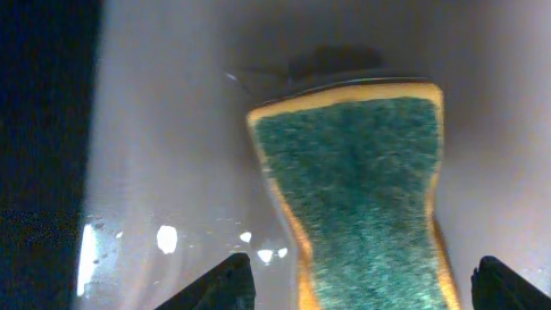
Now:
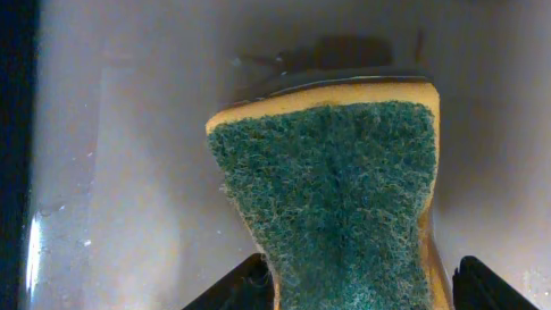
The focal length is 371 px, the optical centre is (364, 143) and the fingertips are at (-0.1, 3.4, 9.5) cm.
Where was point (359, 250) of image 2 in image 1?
[376, 223]
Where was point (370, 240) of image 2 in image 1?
[386, 214]
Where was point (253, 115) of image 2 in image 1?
[290, 109]
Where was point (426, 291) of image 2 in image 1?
[433, 256]
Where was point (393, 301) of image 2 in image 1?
[406, 265]
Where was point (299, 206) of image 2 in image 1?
[327, 185]
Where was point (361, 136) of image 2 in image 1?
[378, 126]
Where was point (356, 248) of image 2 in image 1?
[373, 221]
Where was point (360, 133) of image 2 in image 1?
[377, 124]
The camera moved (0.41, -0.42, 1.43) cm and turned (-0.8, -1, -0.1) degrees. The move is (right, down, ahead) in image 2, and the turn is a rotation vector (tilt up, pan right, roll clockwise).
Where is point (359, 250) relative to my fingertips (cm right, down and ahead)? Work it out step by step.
Same point in image 1: (376, 223)
Lens distortion: small
Corrected for the turn = (376, 223) rotated by (0.8, 1, 0.1) degrees = (382, 218)
Parallax in y = 218 - 250 = -32 px
Pixels from centre = 218 - 143 = 75 px
Depth = (focal length * move down - pixels from centre * move ahead) / parallax = (371 * (-0.42) - 75 * 1.43) / (-32) = (-155.82 - 107.25) / (-32) = -263.07 / (-32) = 8.2 cm
Right of the camera = (x - centre x) * depth / focal length = (359 - 364) * 8.2 / 371 = -0.1 cm
Down from the camera = (y - centre y) * depth / focal length = (250 - 143) * 8.2 / 371 = 2.4 cm
From the fingertips = (right, down, depth) - fingertips = (-0.1, 2.4, 8.2) - (-0.1, 3.4, 9.5) = (0.0, -1.0, -1.3) cm
Between the fingers? maybe
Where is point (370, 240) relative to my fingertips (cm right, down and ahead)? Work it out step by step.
Same point in image 1: (386, 214)
Lens distortion: small
Corrected for the turn = (386, 214) rotated by (0.8, 1, 0.1) degrees = (392, 209)
Parallax in y = 209 - 240 = -31 px
Pixels from centre = 209 - 143 = 66 px
Depth = (focal length * move down - pixels from centre * move ahead) / parallax = (371 * (-0.42) - 66 * 1.43) / (-31) = (-155.82 - 94.38) / (-31) = -250.2 / (-31) = 8.1 cm
Right of the camera = (x - centre x) * depth / focal length = (370 - 364) * 8.1 / 371 = 0.1 cm
Down from the camera = (y - centre y) * depth / focal length = (240 - 143) * 8.1 / 371 = 2.1 cm
From the fingertips = (right, down, depth) - fingertips = (0.1, 2.1, 8.1) - (-0.1, 3.4, 9.5) = (0.2, -1.3, -1.4) cm
Between the fingers? maybe
